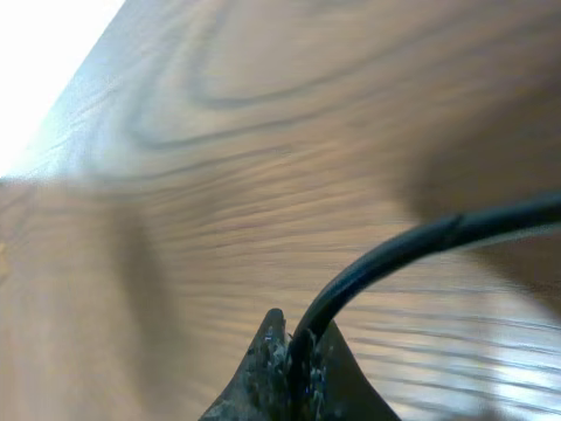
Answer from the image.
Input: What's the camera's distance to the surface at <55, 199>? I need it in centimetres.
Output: Approximately 46.3 cm.
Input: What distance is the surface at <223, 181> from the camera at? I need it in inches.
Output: I'd say 7.9 in.
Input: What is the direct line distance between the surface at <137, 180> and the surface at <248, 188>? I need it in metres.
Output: Best guess: 0.132 m.
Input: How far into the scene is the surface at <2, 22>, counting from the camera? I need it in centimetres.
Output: About 30.4 cm from the camera.
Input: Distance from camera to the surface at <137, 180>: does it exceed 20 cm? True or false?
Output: True.
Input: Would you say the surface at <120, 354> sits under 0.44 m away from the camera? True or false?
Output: True.
